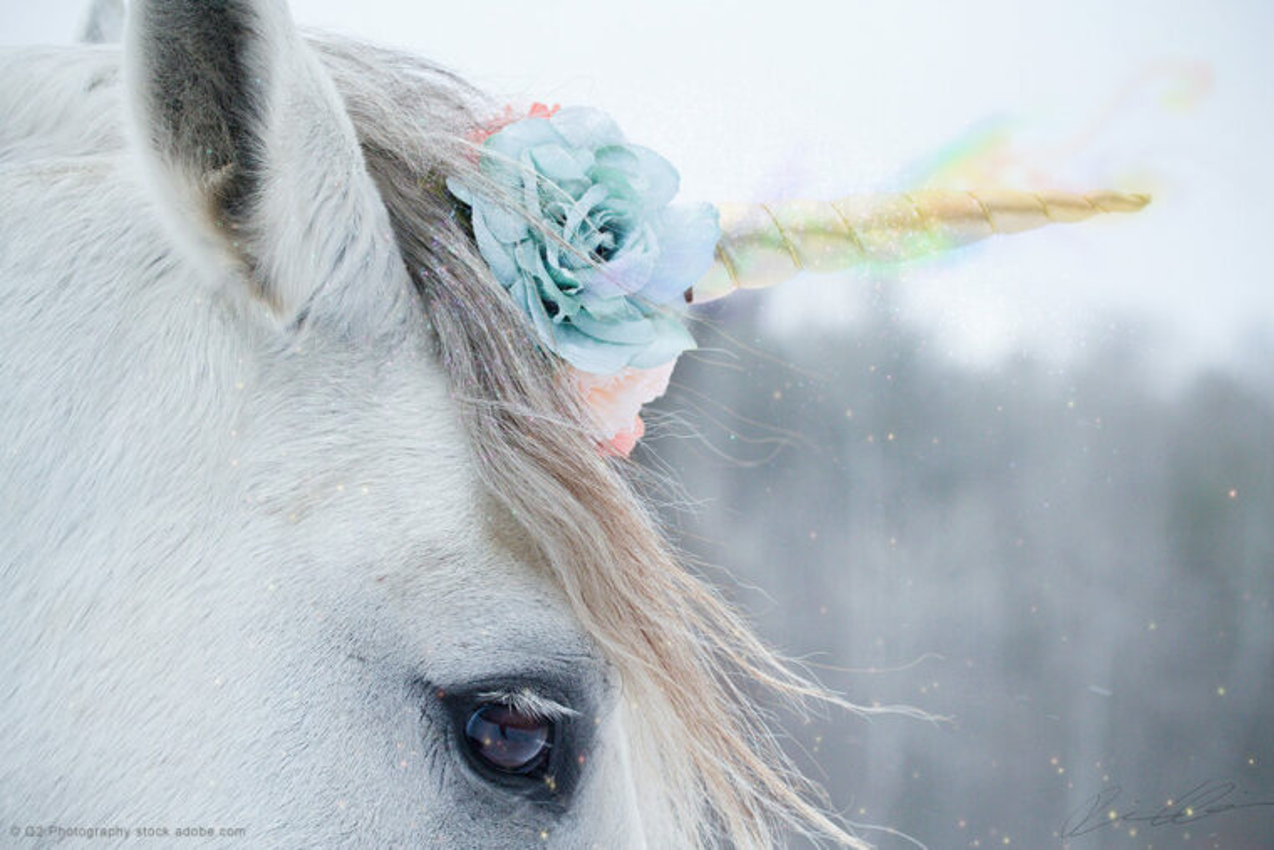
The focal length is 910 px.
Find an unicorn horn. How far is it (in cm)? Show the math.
Location: (877, 230)
Endpoints: (686, 294), (1149, 196)
Span in the image = sqrt((1149 - 686)**2 + (294 - 196)**2) = 473 px
Actual span ~ 21.3 cm
Distance from the camera = focal length * actual span / span in the image = 910 * 21.3 / 473 = 41.0 cm
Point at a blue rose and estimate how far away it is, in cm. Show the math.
Location: (589, 238)
Endpoints: (508, 128), (676, 356)
Span in the image = sqrt((676 - 508)**2 + (356 - 128)**2) = 283 px
Actual span ~ 11.1 cm
Distance from the camera = focal length * actual span / span in the image = 910 * 11.1 / 283 = 35.7 cm
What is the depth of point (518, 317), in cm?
34.4
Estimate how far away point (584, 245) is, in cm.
35.6
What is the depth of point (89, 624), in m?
0.29
